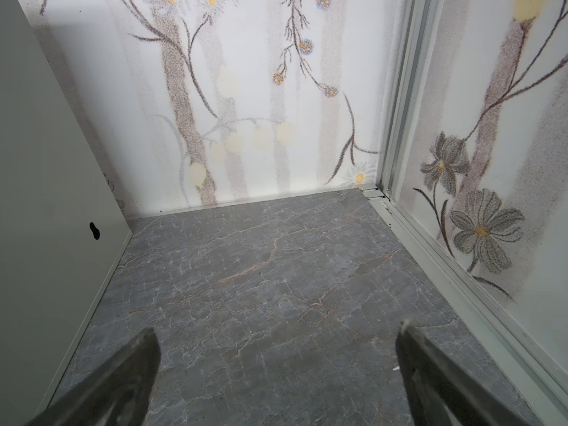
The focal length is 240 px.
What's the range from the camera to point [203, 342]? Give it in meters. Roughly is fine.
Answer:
Close to 0.26 meters.
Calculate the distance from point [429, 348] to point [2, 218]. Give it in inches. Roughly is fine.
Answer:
Straight line: 12 inches.
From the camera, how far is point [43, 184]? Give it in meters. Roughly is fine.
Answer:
Its depth is about 0.25 meters.
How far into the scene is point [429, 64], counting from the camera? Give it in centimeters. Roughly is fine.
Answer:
I'd estimate 39 centimeters.
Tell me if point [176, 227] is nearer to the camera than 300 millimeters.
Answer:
no
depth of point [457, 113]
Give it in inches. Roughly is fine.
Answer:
That's 14 inches.
